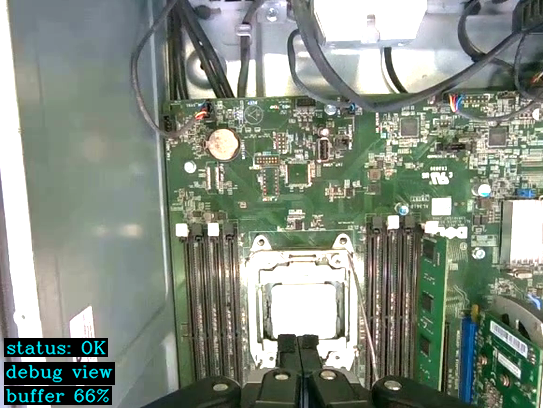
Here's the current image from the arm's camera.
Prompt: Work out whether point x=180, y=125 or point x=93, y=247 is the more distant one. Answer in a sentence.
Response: It would be point x=180, y=125.

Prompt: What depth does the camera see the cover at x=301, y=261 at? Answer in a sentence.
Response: It's about 24.8 cm away.

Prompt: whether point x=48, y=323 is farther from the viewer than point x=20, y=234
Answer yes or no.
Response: Yes

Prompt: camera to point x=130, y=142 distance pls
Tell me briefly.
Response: Maybe 20.1 cm.

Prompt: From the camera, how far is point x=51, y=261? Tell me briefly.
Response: Approximately 13.0 cm.

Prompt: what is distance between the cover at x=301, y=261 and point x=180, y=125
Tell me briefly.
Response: Straight line: 12.1 cm.

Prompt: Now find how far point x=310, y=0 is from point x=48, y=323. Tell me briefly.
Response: Around 16.7 cm.

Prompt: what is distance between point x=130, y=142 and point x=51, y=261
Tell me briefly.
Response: 8.9 cm or so.

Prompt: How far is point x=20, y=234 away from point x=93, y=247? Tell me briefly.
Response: Approximately 5.7 cm.

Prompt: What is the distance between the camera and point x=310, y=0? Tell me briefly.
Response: 16.6 cm, roughly.

